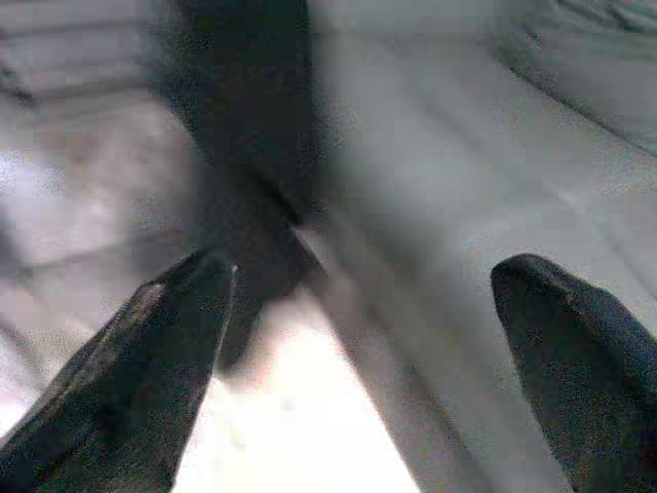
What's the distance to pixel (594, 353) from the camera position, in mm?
Depth: 66 mm.
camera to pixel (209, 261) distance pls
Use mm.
The camera is 87 mm from pixel (209, 261).
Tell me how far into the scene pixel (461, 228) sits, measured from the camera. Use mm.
That's 566 mm.
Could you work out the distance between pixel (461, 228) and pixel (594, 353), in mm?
~521 mm
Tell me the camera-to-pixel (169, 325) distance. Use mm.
Pixel (169, 325) sits about 67 mm away.
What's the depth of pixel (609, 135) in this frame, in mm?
The camera is 817 mm from pixel (609, 135).
